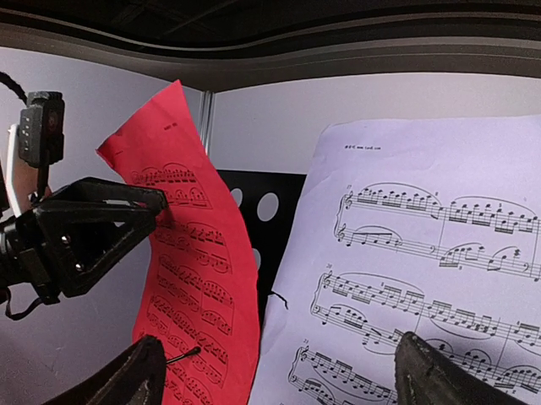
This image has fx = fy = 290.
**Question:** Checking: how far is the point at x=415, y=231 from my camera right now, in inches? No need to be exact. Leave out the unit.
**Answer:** 5

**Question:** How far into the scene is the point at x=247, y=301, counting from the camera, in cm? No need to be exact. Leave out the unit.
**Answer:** 18

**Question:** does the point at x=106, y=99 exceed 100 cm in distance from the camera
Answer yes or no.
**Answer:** no

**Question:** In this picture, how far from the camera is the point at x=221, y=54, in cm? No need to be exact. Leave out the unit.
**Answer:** 276

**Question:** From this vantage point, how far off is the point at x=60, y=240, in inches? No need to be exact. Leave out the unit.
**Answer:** 6

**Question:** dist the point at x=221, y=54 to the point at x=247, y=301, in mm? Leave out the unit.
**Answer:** 3100

